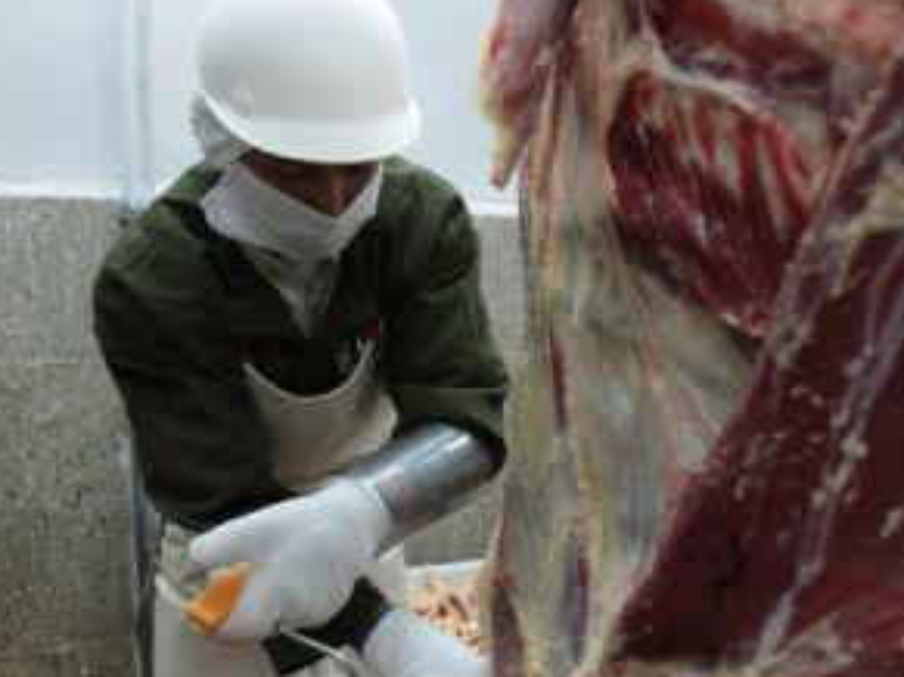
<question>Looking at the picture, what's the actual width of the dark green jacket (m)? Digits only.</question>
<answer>0.4</answer>
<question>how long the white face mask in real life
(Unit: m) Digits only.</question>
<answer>0.2</answer>
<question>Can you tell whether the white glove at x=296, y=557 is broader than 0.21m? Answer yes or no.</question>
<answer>no</answer>
